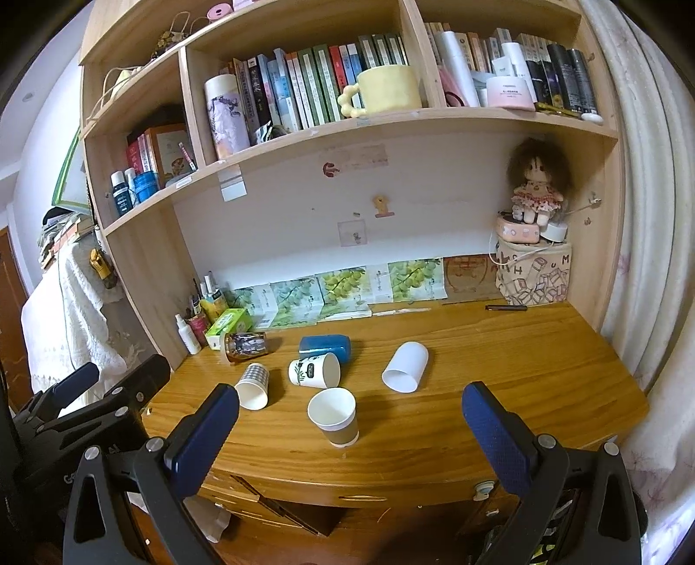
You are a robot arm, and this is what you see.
1. Which one is more in the foreground, point (x=224, y=223) or point (x=313, y=400)?
point (x=313, y=400)
2. Which one is more in the foreground, point (x=401, y=154) or point (x=268, y=83)?
point (x=268, y=83)
3. Which one is more in the foreground, point (x=514, y=288) or point (x=345, y=392)?
point (x=345, y=392)
4. Estimate the camera's range to point (x=408, y=417). Roughly is fine.
Depth: 17 in.
